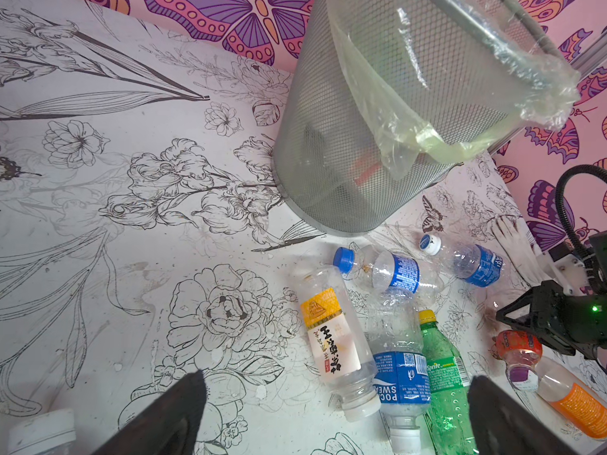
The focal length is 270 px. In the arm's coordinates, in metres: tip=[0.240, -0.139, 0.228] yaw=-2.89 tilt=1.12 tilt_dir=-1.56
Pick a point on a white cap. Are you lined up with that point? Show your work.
White cap: pixel (405, 437)
Where the gripper would land if lowered straight down: (235, 416)
Error right in the image: about 0.165 m
Error up in the image: about -0.016 m
Image right, in the arm's axes = (cos(yaw), sin(yaw)) = (cos(-2.89), sin(-2.89)) = (-0.969, -0.249)
Image up, in the arm's axes = (-sin(yaw), cos(yaw)) = (0.249, -0.969)
Move = error right * image right + error up * image up = 0.165 * (-0.969, -0.249) + (-0.016) * (0.249, -0.969) = (-0.164, -0.026) m
Goal = tip + move = (0.240, -0.139) + (-0.164, -0.026) = (0.076, -0.165) m
Distance to move = sqrt((-0.164)^2 + (-0.026)^2) = 0.166 m
Lined up (within 0.02 m)? 0.166 >= 0.02, so no
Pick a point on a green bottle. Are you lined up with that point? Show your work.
Green bottle: pixel (448, 423)
Where the gripper would land if lowered straight down: (235, 416)
Error right in the image: about 0.228 m
Error up in the image: about -0.005 m
Image right, in the arm's axes = (cos(yaw), sin(yaw)) = (cos(-2.89), sin(-2.89)) = (-0.969, -0.249)
Image up, in the arm's axes = (-sin(yaw), cos(yaw)) = (0.249, -0.969)
Move = error right * image right + error up * image up = 0.228 * (-0.969, -0.249) + (-0.005) * (0.249, -0.969) = (-0.222, -0.052) m
Goal = tip + move = (0.240, -0.139) + (-0.222, -0.052) = (0.018, -0.191) m
Distance to move = sqrt((-0.222)^2 + (-0.052)^2) = 0.228 m
Lined up (within 0.02 m)? 0.228 >= 0.02, so no
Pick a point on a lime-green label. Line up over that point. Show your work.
Lime-green label: pixel (448, 376)
Where the gripper would land if lowered straight down: (235, 416)
Error right in the image: about 0.227 m
Error up in the image: about 0.039 m
Image right, in the arm's axes = (cos(yaw), sin(yaw)) = (cos(-2.89), sin(-2.89)) = (-0.969, -0.249)
Image up, in the arm's axes = (-sin(yaw), cos(yaw)) = (0.249, -0.969)
Move = error right * image right + error up * image up = 0.227 * (-0.969, -0.249) + 0.039 * (0.249, -0.969) = (-0.210, -0.094) m
Goal = tip + move = (0.240, -0.139) + (-0.210, -0.094) = (0.030, -0.233) m
Distance to move = sqrt((-0.210)^2 + (-0.094)^2) = 0.230 m
Lined up before the move (within 0.02 m)? 0.230 >= 0.02, so no
